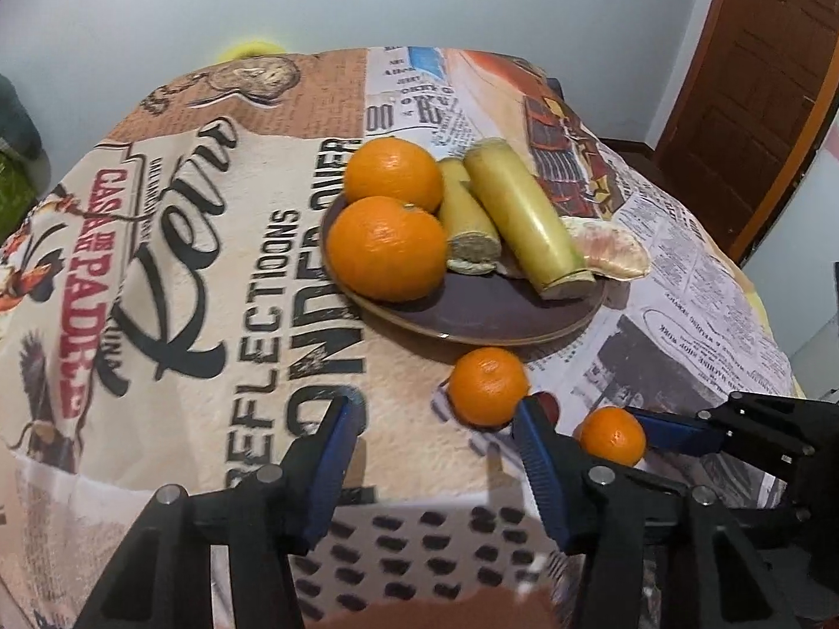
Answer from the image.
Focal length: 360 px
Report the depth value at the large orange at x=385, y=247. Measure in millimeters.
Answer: ~165 millimeters
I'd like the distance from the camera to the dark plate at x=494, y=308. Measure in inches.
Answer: ~8 inches
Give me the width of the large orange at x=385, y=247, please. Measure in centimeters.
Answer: ~6 centimeters
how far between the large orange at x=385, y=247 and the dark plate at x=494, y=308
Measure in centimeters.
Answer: ~8 centimeters
